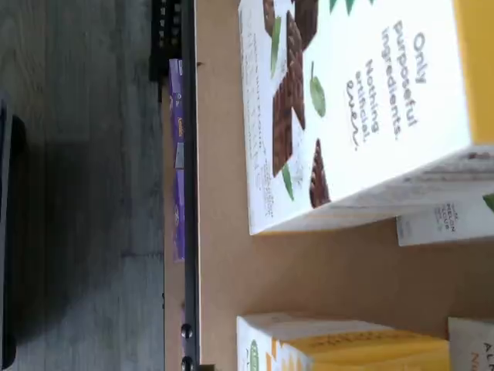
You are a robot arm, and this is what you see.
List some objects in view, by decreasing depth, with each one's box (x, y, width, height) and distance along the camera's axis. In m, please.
1. purple box: [169, 59, 15, 109], 0.764 m
2. purple box: [174, 169, 11, 92], 0.747 m
3. white snack box: [448, 318, 46, 53], 0.271 m
4. white snack box: [397, 196, 97, 51], 0.224 m
5. yellow and white box: [237, 314, 212, 57], 0.178 m
6. white snack box: [239, 0, 255, 234], 0.125 m

